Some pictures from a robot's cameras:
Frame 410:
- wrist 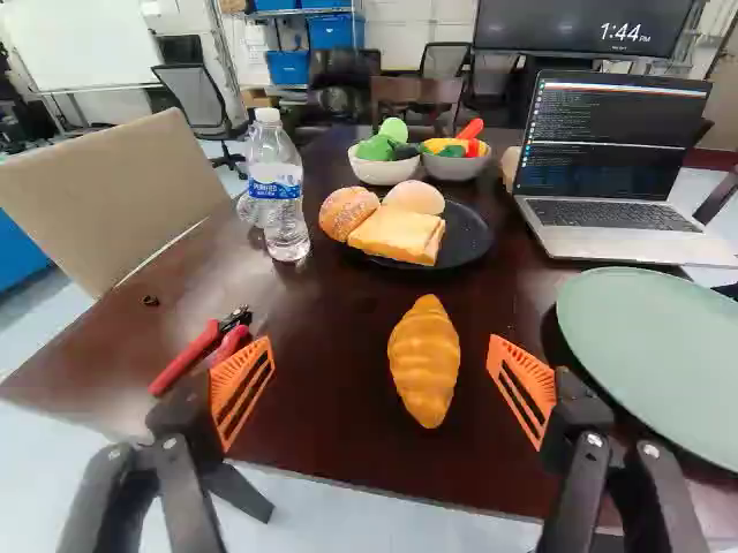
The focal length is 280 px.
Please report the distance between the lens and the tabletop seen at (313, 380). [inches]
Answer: 10.2 in
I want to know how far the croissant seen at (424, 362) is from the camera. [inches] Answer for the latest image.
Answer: 9.1 in
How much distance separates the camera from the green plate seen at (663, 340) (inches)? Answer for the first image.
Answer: 11.1 in
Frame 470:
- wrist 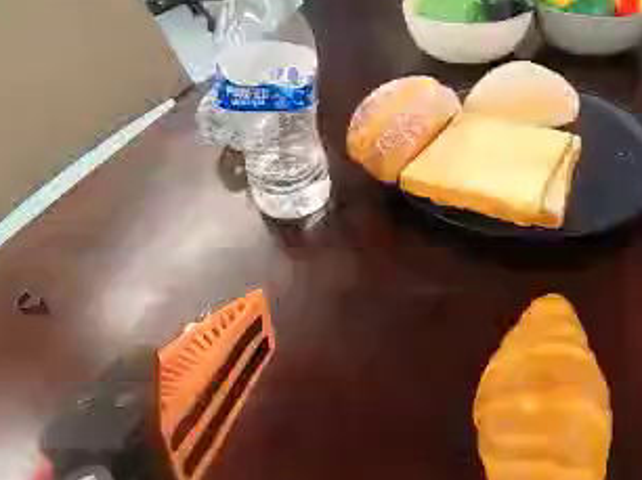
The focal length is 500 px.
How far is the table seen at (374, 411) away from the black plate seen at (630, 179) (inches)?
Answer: 11.0 in
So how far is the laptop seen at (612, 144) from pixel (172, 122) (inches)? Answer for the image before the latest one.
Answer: 36.3 in
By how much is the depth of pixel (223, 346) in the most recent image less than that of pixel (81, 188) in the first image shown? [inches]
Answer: 12.2 in
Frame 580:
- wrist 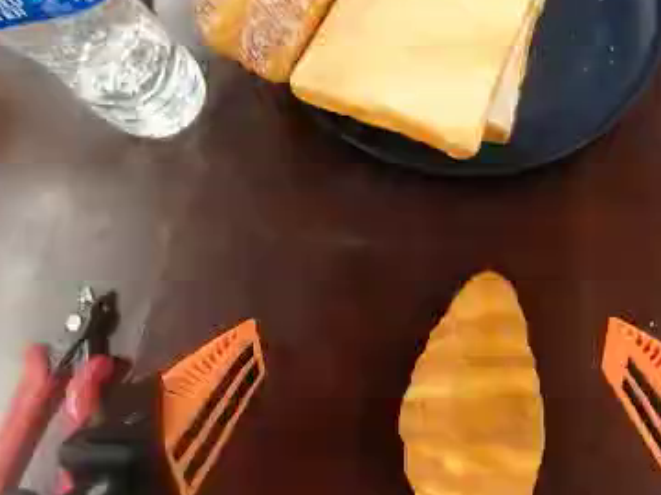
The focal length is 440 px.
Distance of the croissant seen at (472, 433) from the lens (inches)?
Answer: 7.0 in
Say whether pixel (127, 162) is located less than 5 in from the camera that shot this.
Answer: no
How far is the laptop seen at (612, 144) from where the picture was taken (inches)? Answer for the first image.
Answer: 19.3 in
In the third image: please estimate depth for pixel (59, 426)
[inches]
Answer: 10.5 in
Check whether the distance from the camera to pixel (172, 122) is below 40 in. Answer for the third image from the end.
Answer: yes
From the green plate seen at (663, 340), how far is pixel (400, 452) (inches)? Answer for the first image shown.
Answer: 11.9 in
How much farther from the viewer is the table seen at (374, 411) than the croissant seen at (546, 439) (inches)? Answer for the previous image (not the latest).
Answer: 2.8 in
